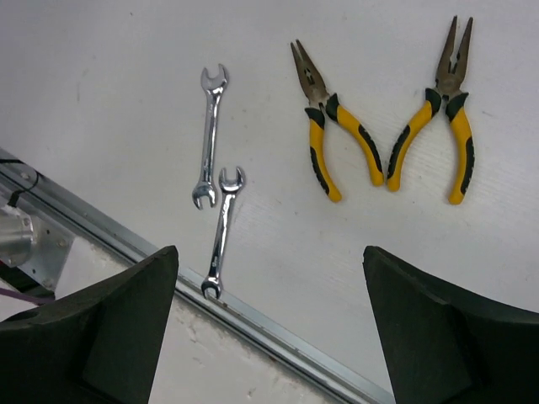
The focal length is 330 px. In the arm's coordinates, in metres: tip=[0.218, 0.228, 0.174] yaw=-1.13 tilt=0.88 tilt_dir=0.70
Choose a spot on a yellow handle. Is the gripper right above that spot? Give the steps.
Yellow handle: pixel (317, 121)
Where the gripper would land: (329, 227)
Offset right in the image ≈ -0.008 m
Offset up in the image ≈ 0.102 m
Image right, in the arm's axes = (cos(yaw), sin(yaw)) = (cos(-1.13), sin(-1.13)) = (0.427, -0.904)
Image up, in the arm's axes = (-sin(yaw), cos(yaw)) = (0.904, 0.427)
Move = offset right · image right + offset up · image up = -0.008 · (0.427, -0.904) + 0.102 · (0.904, 0.427) = (0.089, 0.051) m
Goal = tip + move = (0.218, 0.228) + (0.089, 0.051) = (0.307, 0.279) m
Length of the move = √(0.089² + 0.051²) = 0.103 m
Lined up (within 0.02 m)? 0.103 ≥ 0.02, so no
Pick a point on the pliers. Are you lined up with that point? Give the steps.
Pliers: pixel (312, 82)
Where the gripper would land: (329, 227)
Offset right in the image ≈ -0.013 m
Offset up in the image ≈ 0.143 m
Image right, in the arm's axes = (cos(yaw), sin(yaw)) = (cos(-1.13), sin(-1.13)) = (0.427, -0.904)
Image up, in the arm's axes = (-sin(yaw), cos(yaw)) = (0.904, 0.427)
Move = offset right · image right + offset up · image up = -0.013 · (0.427, -0.904) + 0.143 · (0.904, 0.427) = (0.124, 0.073) m
Goal = tip + move = (0.218, 0.228) + (0.124, 0.073) = (0.342, 0.301) m
Length of the move = √(0.124² + 0.073²) = 0.144 m
Lined up (within 0.02 m)? 0.144 ≥ 0.02, so no
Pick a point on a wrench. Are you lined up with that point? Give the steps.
Wrench: pixel (231, 187)
Where the gripper would land: (329, 227)
Offset right in the image ≈ -0.104 m
Offset up in the image ≈ 0.042 m
Image right, in the arm's axes = (cos(yaw), sin(yaw)) = (cos(-1.13), sin(-1.13)) = (0.427, -0.904)
Image up, in the arm's axes = (-sin(yaw), cos(yaw)) = (0.904, 0.427)
Move = offset right · image right + offset up · image up = -0.104 · (0.427, -0.904) + 0.042 · (0.904, 0.427) = (-0.006, 0.112) m
Goal = tip + move = (0.218, 0.228) + (-0.006, 0.112) = (0.212, 0.340) m
Length of the move = √((-0.006)² + 0.112²) = 0.112 m
Lined up (within 0.02 m)? 0.112 ≥ 0.02, so no
